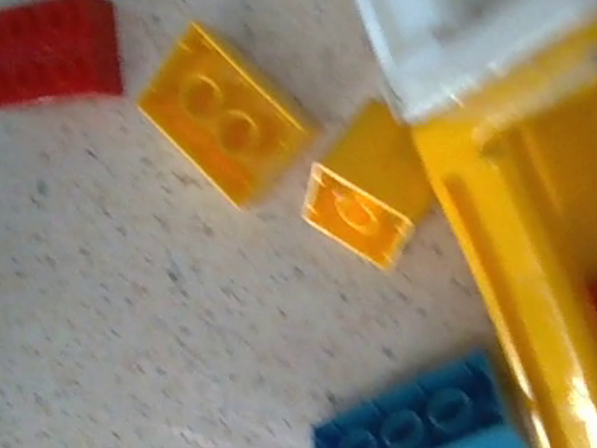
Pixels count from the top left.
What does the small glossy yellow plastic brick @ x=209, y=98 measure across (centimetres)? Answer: 3.2 centimetres
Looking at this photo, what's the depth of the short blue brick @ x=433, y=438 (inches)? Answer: 7.7 inches
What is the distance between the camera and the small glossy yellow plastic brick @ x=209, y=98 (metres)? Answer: 0.200 metres
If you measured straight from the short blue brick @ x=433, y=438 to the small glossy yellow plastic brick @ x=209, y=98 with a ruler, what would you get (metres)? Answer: 0.122 metres
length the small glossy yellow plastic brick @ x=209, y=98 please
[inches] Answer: 1.9 inches
